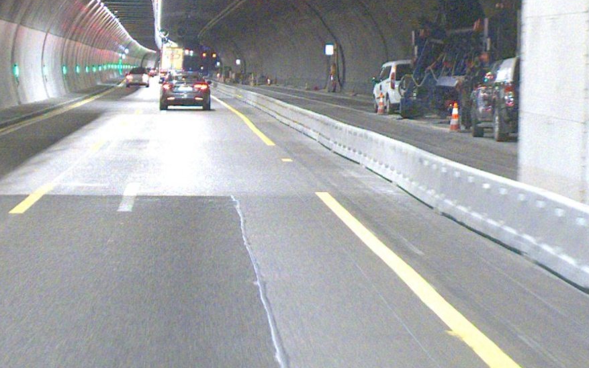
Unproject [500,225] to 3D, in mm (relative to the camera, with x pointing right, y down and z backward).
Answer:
(1876, 374, -21065)

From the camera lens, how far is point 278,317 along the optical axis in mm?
13914

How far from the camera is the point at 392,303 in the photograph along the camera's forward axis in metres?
14.8

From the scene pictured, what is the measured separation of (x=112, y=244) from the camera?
19.5m

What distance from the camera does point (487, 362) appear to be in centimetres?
1189

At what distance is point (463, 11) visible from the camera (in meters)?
73.6

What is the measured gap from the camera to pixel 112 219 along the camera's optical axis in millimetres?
22514

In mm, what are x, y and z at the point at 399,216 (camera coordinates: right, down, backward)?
(1066, 324, -23351)

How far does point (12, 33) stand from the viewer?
2912 inches

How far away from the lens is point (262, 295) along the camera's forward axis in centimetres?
1523

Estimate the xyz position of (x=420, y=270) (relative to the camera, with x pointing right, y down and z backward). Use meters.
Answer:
(0.94, 0.64, -17.18)

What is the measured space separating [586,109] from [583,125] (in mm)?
155

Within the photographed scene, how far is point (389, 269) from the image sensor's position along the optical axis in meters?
17.3
